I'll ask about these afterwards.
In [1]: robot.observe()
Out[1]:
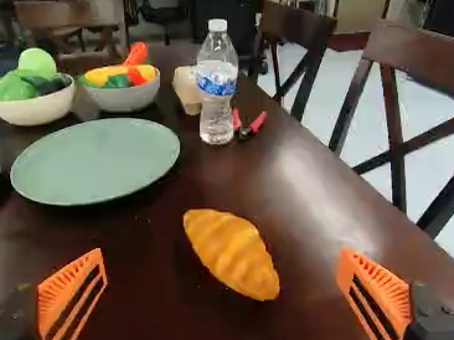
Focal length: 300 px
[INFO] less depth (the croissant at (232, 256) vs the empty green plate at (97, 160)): The croissant.
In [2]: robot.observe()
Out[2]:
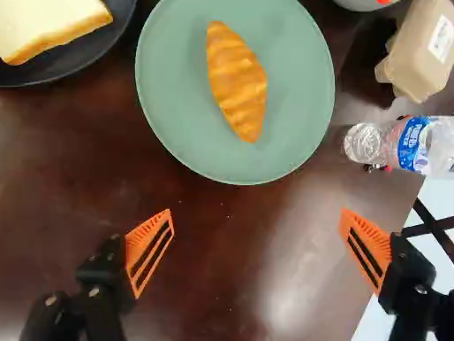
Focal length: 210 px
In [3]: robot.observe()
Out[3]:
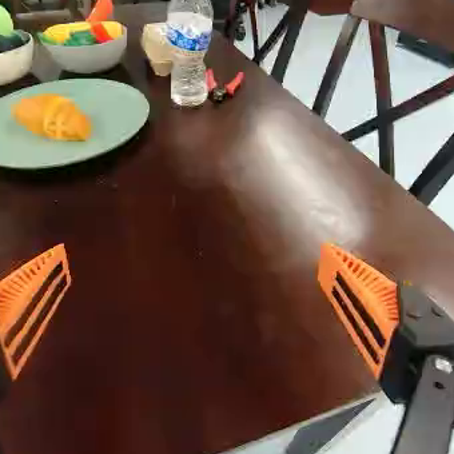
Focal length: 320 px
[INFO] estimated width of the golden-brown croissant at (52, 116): 0.060 m.
